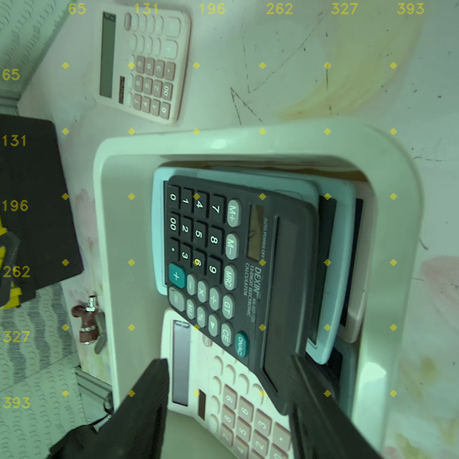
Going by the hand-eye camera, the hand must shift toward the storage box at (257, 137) up.
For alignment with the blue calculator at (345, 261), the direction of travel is right.
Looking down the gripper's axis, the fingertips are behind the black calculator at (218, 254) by 4 in.
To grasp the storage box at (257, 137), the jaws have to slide right.
